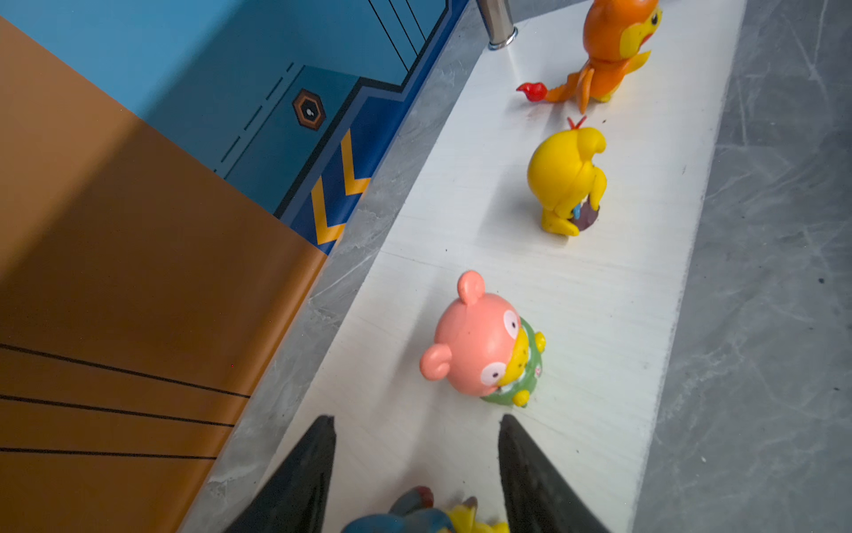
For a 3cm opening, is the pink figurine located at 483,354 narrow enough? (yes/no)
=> no
